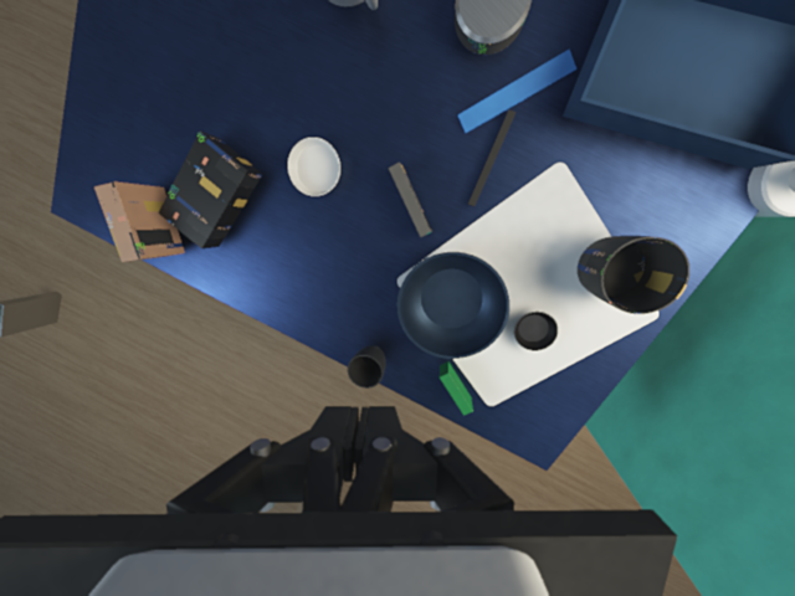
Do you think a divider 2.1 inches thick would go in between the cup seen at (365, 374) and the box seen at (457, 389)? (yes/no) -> yes
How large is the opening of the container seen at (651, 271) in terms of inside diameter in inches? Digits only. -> 3.4
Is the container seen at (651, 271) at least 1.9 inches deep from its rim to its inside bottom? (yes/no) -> yes
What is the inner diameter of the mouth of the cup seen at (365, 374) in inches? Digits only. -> 2.0
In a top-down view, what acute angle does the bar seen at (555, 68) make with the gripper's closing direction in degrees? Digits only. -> 28
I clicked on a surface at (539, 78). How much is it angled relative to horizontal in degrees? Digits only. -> 0
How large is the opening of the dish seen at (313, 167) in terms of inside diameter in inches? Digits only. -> 2.9
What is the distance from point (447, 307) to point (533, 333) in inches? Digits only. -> 5.3
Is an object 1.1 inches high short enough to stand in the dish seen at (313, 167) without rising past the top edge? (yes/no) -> no
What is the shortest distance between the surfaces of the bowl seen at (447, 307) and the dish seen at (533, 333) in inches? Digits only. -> 1.3
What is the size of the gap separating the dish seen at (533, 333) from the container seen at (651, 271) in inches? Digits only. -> 2.3
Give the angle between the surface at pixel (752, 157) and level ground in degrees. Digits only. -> 90
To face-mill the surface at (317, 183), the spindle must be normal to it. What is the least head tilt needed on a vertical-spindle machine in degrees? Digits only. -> 0
